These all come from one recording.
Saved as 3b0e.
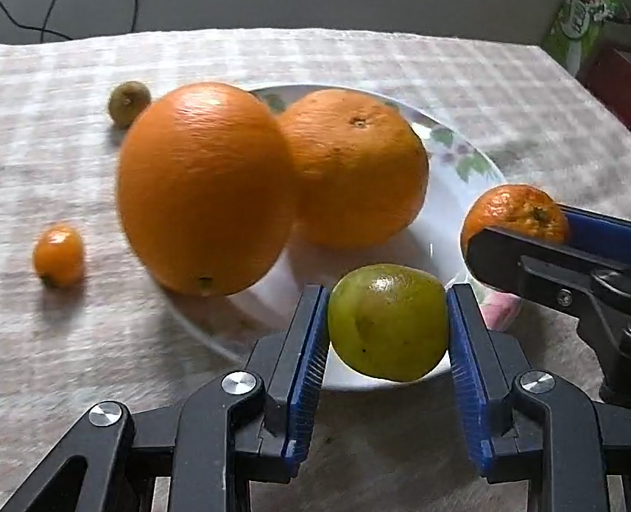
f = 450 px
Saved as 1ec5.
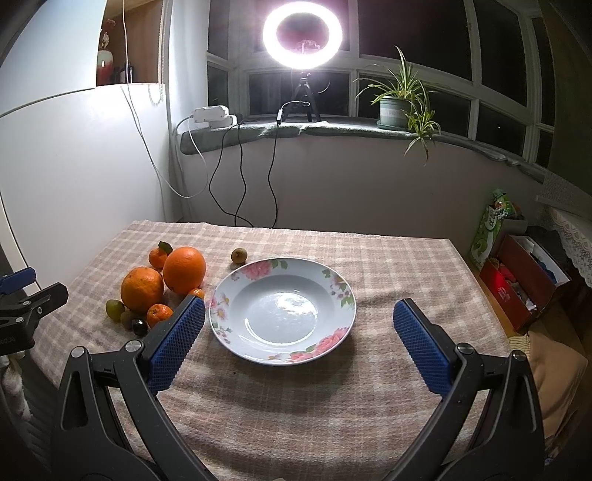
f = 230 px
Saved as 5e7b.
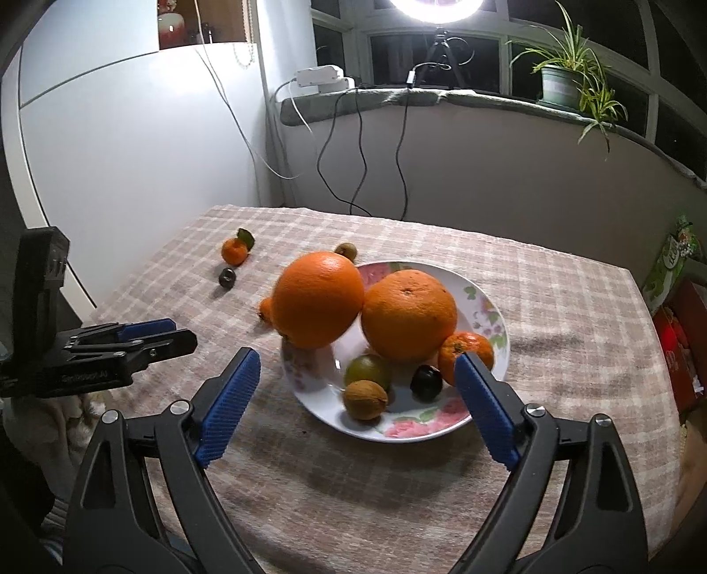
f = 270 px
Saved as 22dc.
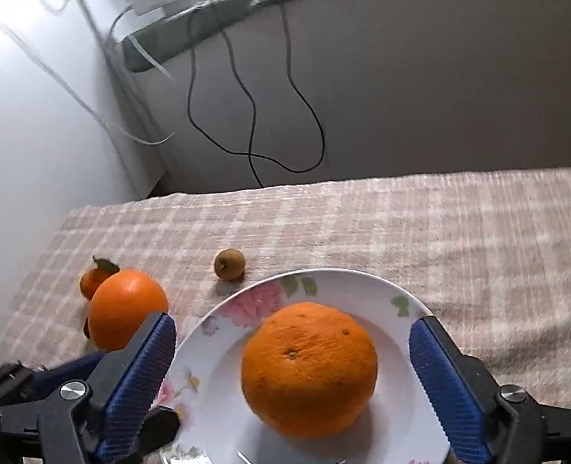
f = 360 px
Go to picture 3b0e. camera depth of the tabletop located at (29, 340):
16.4 cm.
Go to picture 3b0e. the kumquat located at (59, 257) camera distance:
17.2 cm.
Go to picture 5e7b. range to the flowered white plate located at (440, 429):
13.8 cm.
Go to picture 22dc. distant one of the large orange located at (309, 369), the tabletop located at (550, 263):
The tabletop.
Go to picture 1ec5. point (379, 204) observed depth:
71.6 cm.
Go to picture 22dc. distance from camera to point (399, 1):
43.6 cm.
